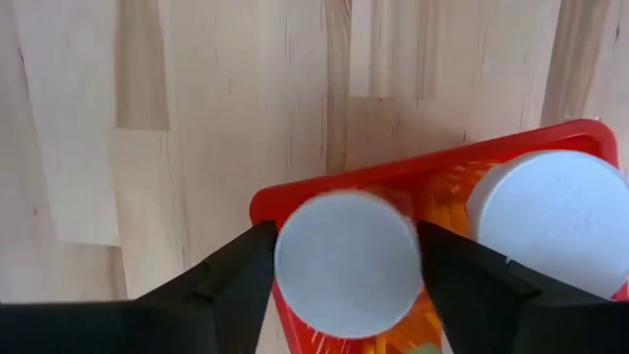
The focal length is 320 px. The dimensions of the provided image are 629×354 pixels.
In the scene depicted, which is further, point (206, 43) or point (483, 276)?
point (206, 43)

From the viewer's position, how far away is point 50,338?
3.6cm

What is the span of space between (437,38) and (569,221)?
0.096 m

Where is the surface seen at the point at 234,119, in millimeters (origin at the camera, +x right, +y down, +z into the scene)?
(-43, -30, 163)

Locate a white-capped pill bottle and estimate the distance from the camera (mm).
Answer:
(346, 265), 87 mm

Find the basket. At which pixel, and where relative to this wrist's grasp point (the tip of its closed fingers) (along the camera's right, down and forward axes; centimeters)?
(394, 182), offset (1.8, -1.7, 1.0)

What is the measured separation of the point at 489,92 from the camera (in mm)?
145

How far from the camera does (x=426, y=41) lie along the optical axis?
144 mm

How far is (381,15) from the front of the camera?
144mm

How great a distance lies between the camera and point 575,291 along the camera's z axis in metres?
0.062

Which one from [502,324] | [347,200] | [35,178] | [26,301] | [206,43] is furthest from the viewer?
[26,301]

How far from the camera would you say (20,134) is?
0.182 meters

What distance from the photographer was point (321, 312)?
3.52 inches

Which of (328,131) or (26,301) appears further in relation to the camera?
(26,301)

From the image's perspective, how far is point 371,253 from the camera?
86 millimetres

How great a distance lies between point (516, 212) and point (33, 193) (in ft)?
0.810

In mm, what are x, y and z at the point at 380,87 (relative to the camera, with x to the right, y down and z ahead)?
(29, -43, 151)

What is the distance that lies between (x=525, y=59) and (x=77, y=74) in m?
0.223

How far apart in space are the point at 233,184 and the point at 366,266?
105 mm
